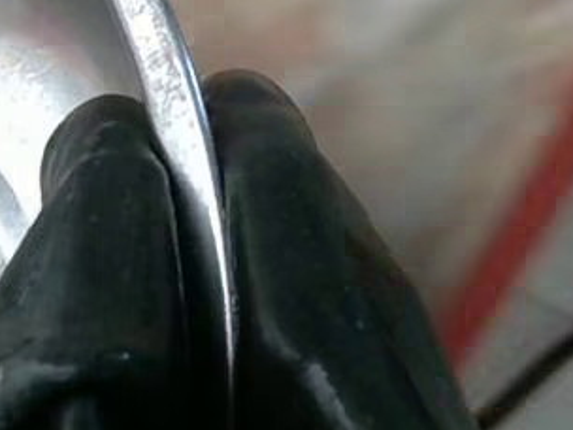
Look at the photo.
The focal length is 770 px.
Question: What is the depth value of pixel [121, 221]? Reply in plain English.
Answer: About 6.3 cm.

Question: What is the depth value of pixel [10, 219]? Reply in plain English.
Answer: About 12.4 cm.

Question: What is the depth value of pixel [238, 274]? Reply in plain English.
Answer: About 6.4 cm.

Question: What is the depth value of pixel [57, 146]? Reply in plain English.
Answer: About 7.8 cm.

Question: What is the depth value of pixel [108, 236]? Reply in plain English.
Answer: About 6.2 cm.

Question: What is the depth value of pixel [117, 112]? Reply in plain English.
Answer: About 7.8 cm.

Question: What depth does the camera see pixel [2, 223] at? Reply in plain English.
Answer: 12.5 cm.

